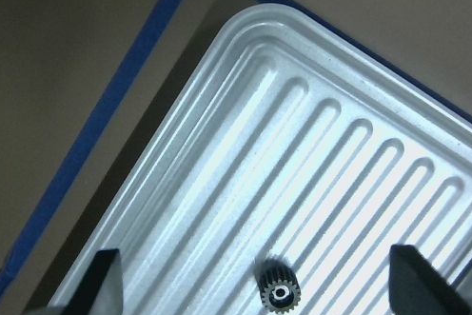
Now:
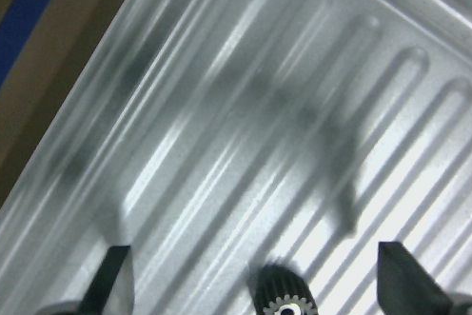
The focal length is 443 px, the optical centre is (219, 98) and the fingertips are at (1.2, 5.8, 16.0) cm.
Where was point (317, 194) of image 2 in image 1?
[300, 213]
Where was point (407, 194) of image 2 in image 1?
[360, 214]
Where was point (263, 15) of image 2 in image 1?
[263, 99]
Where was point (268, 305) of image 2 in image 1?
[267, 286]
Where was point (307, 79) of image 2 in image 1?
[293, 139]
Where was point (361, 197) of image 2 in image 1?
[329, 215]
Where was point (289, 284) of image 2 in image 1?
[281, 272]
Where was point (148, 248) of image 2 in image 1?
[188, 248]
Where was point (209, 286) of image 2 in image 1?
[228, 274]
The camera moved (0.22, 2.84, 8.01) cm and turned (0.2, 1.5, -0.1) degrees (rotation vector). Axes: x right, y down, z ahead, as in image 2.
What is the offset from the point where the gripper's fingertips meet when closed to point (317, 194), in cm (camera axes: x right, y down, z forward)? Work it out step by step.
In image 1: (300, 213)
Lens distortion: small
With the camera's turn undone = (300, 213) rotated by (-0.2, -1.5, 0.1) degrees = (288, 214)
Parallax in x = 288 - 317 = -29 px
Pixels from centre = 288 - 219 = 69 px
Depth = (focal length * move right - pixels from centre * move ahead) / parallax = (443 * 0.22 - 69 * 8.01) / (-29) = (97.46 - 552.69) / (-29) = -455.23 / (-29) = 15.7 cm
Right of the camera = (x - centre x) * depth / focal length = (317 - 219) * 15.7 / 443 = 3.5 cm
Down from the camera = (y - centre y) * depth / focal length = (194 - 98) * 15.7 / 443 = 3.4 cm
From the fingertips = (right, down, depth) - fingertips = (3.5, 3.4, 15.7) - (1.2, 5.8, 16.0) = (2.3, -2.4, -0.3) cm
Between the fingers? no
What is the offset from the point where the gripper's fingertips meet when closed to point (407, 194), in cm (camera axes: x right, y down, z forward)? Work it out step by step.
In image 1: (360, 214)
Lens distortion: small
With the camera's turn undone = (360, 214) rotated by (-0.2, -1.5, 0.1) degrees = (347, 215)
Parallax in x = 347 - 407 = -60 px
Pixels from centre = 347 - 219 = 128 px
Depth = (focal length * move right - pixels from centre * move ahead) / parallax = (443 * 0.22 - 128 * 8.01) / (-60) = (97.46 - 1025.28) / (-60) = -927.82 / (-60) = 15.5 cm
Right of the camera = (x - centre x) * depth / focal length = (407 - 219) * 15.5 / 443 = 6.6 cm
Down from the camera = (y - centre y) * depth / focal length = (194 - 98) * 15.5 / 443 = 3.4 cm
From the fingertips = (right, down, depth) - fingertips = (6.6, 3.4, 15.5) - (1.2, 5.8, 16.0) = (5.4, -2.4, -0.5) cm
Between the fingers? no
